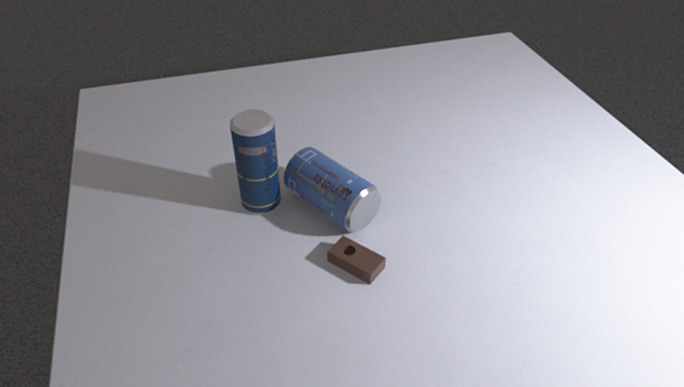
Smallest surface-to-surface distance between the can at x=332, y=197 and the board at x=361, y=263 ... 10 mm
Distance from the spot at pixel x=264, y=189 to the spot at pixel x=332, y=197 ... 90 mm
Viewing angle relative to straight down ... 48 degrees
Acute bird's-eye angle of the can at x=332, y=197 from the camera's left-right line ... 44 degrees
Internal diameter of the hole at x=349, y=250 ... 17 mm
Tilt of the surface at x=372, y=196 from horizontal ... 89 degrees
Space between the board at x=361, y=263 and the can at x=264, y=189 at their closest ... 108 mm
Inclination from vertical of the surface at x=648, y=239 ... 90 degrees
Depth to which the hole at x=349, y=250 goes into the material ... 10 mm
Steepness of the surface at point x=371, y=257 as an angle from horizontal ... 0 degrees
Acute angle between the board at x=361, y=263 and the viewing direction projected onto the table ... 55 degrees
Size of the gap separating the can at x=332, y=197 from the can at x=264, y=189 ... 6 mm
